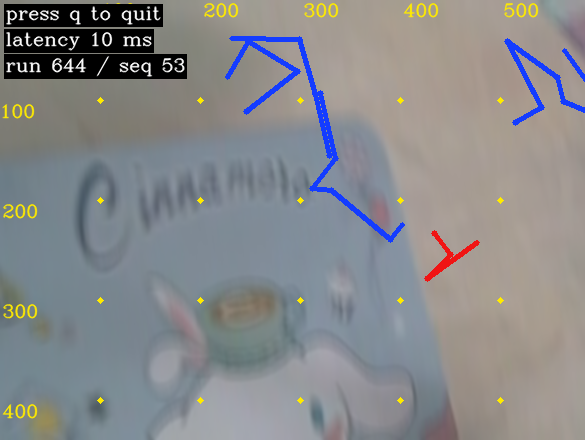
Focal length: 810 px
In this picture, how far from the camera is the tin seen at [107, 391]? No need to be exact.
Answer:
0.18 meters
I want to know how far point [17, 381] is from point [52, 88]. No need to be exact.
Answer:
0.14 meters
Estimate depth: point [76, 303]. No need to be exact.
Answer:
0.18 meters
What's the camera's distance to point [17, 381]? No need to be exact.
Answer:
0.17 meters
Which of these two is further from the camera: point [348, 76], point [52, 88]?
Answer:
Point [348, 76]
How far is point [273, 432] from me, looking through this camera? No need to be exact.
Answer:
0.21 meters
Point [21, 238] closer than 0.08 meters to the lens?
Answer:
No
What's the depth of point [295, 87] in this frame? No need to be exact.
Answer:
0.37 meters
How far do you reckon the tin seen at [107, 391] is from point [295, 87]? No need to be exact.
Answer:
0.21 meters
